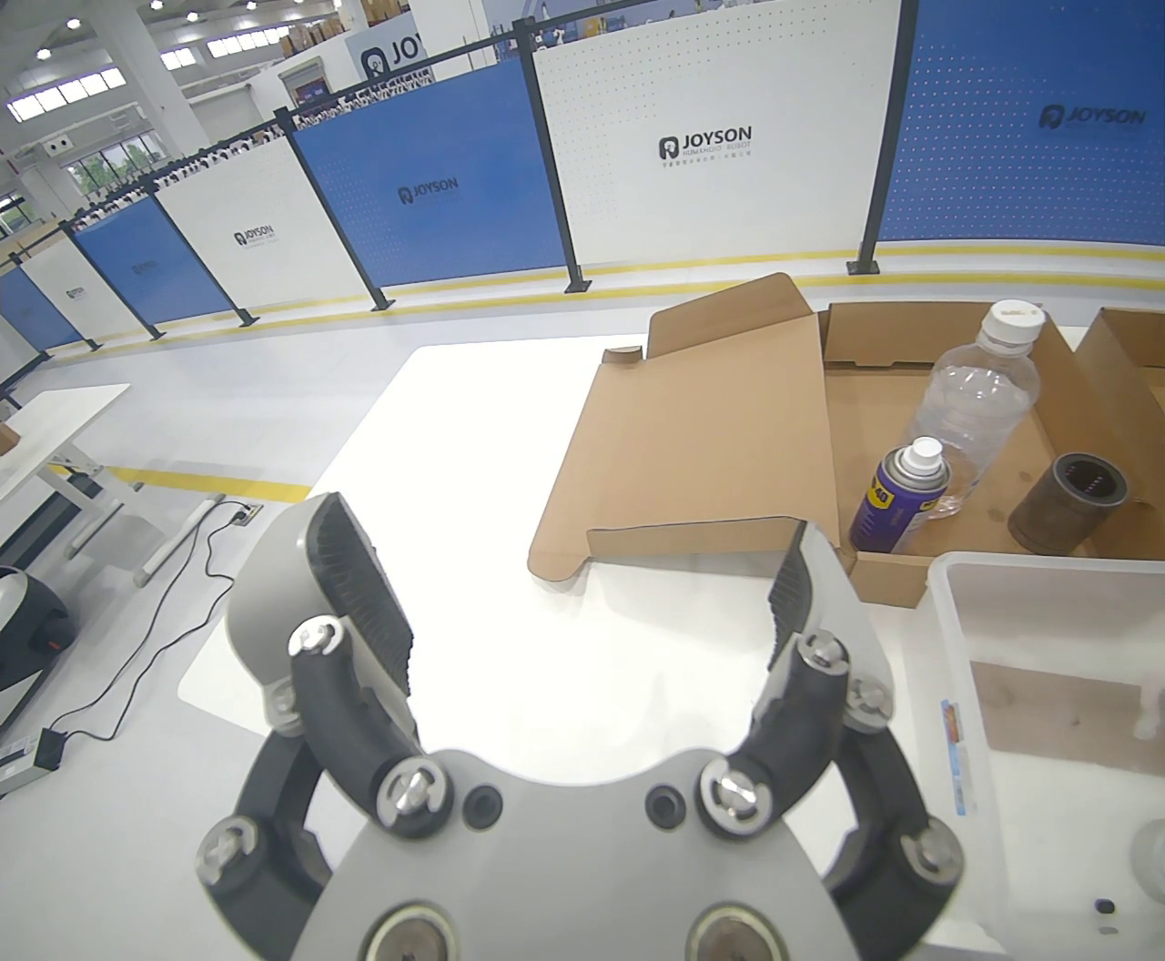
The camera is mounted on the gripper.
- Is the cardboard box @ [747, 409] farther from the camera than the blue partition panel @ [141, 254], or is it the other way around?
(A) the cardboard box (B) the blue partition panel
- B
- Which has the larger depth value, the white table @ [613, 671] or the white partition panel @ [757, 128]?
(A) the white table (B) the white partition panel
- B
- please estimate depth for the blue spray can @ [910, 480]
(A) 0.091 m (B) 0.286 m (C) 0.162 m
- B
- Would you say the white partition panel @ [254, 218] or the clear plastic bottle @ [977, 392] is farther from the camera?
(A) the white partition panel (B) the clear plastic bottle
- A
